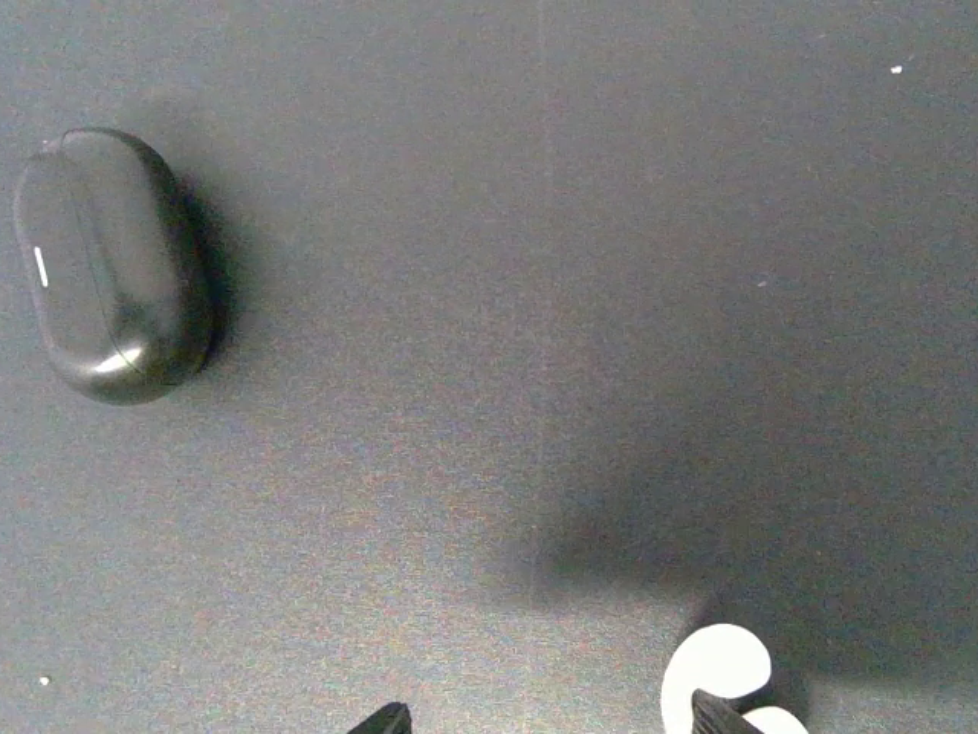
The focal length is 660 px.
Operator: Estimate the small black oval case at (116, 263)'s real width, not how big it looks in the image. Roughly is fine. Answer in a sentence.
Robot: The small black oval case at (116, 263) has a width of 4 centimetres.
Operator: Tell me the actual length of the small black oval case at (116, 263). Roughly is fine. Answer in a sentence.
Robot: The longest visible dimension of the small black oval case at (116, 263) is 7 centimetres.
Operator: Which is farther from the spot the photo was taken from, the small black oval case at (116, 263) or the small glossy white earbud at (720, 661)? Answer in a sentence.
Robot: Between the small glossy white earbud at (720, 661) and the small black oval case at (116, 263), the one that lies farther from the camera is the small black oval case.
